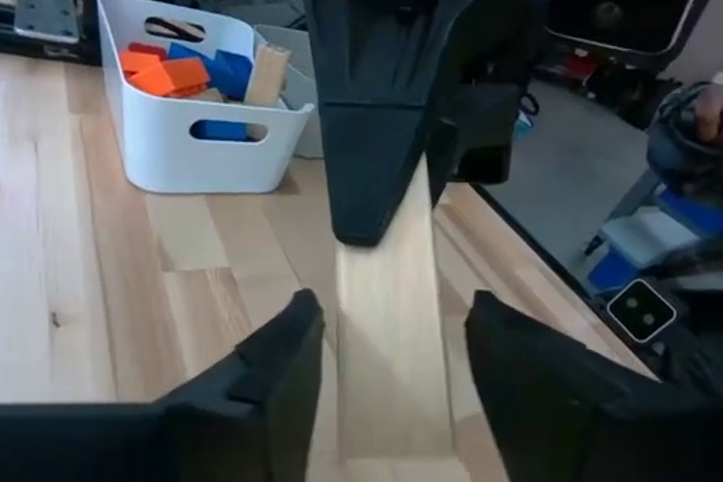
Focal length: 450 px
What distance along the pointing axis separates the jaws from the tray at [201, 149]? ~22.9 cm
